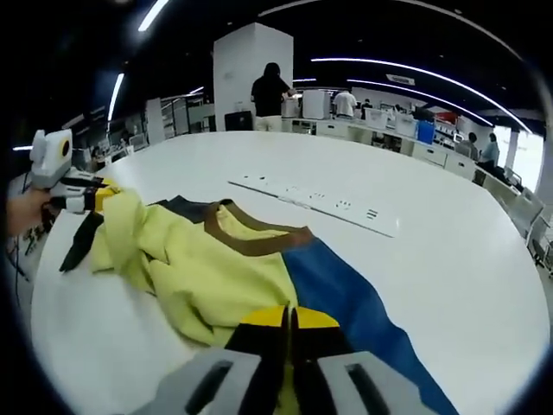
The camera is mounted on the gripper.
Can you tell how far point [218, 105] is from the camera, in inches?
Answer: 97.6
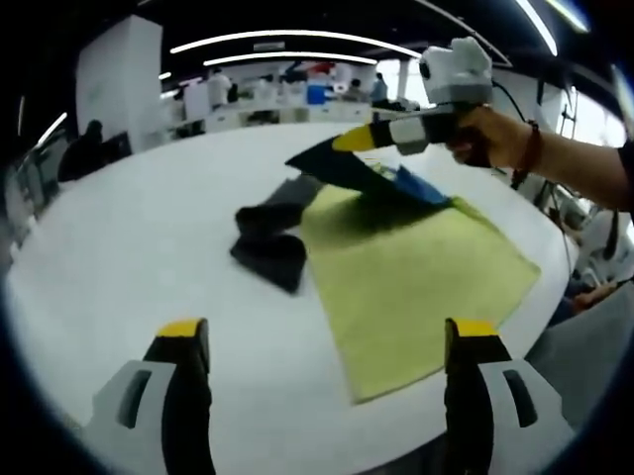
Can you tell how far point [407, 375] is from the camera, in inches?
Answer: 5.6
